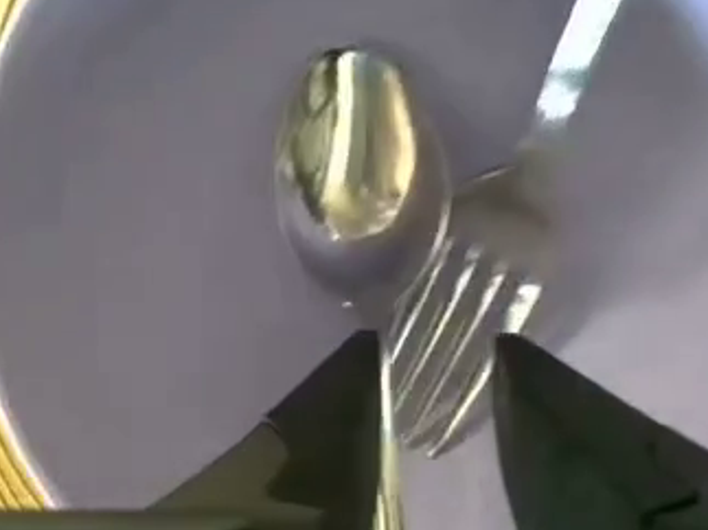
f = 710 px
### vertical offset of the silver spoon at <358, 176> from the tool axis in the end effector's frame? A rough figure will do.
18 mm up

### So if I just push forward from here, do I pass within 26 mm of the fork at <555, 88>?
No

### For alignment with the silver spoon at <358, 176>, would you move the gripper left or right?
Left

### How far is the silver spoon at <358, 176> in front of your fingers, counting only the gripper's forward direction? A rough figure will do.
50 mm

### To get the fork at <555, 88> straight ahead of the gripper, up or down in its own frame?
Up

